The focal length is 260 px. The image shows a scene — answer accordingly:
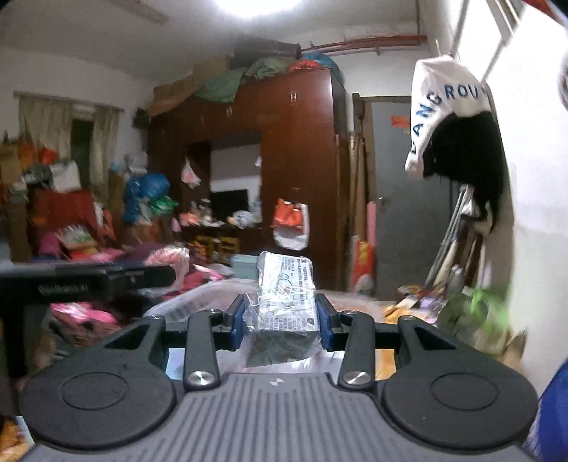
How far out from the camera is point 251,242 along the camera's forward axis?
2766mm

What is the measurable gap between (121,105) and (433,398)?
441.4cm

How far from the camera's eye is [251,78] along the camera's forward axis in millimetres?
2508

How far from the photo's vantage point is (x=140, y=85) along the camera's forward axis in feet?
10.838

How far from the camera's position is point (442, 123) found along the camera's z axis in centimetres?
86.3

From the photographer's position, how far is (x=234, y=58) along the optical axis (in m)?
2.613

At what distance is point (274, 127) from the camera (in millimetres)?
2477

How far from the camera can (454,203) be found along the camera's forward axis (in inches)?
84.15

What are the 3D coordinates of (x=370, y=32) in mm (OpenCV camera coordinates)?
(1013, -2324, 2229)

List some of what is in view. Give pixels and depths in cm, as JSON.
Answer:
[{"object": "slippery wrapped packet", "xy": [285, 302], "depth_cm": 12.2}]

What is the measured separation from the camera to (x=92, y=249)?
7.836 ft

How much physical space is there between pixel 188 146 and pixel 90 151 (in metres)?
1.490

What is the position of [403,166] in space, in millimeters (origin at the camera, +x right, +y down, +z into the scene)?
(1165, -663, 2285)

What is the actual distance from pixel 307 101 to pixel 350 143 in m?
0.628

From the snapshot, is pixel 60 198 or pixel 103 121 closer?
pixel 60 198

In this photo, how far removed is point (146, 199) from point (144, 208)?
0.113 meters

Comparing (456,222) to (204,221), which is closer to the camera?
(456,222)

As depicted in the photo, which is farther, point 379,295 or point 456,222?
point 379,295
